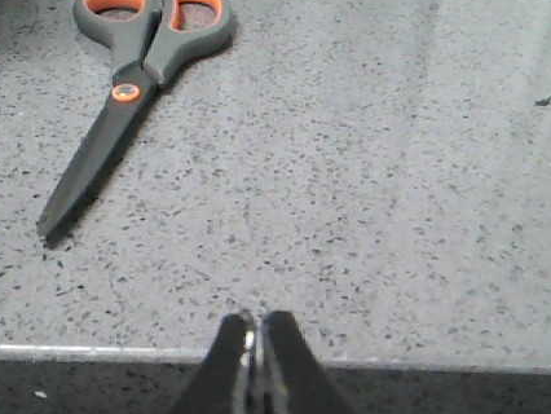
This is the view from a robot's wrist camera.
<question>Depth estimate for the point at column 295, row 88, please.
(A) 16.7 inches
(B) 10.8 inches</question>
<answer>B</answer>
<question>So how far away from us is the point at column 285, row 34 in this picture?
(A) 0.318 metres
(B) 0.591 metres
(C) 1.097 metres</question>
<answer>A</answer>
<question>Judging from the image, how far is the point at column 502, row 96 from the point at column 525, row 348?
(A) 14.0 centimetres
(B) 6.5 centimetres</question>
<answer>A</answer>
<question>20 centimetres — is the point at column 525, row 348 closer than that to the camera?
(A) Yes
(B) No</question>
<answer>A</answer>
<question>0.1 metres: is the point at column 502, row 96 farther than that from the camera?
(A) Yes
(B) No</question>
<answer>A</answer>
